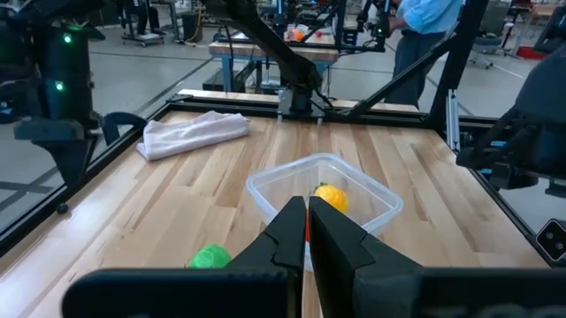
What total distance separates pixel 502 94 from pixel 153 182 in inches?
168.37

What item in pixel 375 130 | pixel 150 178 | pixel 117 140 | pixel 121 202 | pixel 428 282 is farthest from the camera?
pixel 375 130

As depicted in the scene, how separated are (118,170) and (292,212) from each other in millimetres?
558

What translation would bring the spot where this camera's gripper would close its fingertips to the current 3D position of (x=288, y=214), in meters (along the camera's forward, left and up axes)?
(-0.021, 0.009, 0.003)

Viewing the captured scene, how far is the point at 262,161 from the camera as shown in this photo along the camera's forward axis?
597 mm

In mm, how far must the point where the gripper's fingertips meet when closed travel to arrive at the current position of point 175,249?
341

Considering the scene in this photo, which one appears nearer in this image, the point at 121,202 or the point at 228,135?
the point at 121,202

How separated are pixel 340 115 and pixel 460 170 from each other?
1.041 feet

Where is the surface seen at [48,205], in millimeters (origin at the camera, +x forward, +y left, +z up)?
(427, 358, -66)

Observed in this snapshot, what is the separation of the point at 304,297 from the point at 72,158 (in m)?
0.315

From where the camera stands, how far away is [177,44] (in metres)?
5.320

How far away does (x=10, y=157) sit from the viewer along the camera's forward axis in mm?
2141

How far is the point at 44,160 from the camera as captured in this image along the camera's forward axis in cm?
213.4

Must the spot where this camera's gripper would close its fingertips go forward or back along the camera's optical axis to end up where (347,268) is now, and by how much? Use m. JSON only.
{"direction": "back", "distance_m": 0.047}

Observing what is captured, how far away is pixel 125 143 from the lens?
613mm

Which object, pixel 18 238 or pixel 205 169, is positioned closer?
pixel 18 238

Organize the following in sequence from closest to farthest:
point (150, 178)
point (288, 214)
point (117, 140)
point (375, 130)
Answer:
1. point (288, 214)
2. point (150, 178)
3. point (117, 140)
4. point (375, 130)

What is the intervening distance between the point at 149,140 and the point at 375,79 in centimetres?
357.2

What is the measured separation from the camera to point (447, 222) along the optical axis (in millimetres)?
460

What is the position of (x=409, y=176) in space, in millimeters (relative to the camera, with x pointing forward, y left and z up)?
(570, -249, -29)

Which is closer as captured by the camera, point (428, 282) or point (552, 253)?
point (428, 282)

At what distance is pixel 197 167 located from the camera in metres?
0.567

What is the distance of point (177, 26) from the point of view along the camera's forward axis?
5275 mm

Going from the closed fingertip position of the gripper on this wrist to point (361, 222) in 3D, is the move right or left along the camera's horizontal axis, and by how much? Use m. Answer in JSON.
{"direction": "right", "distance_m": 0.109}

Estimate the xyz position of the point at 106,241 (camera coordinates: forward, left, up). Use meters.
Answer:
(0.397, 0.250, -0.112)

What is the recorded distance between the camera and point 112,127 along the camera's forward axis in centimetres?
66.4

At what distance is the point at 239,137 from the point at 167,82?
3376mm
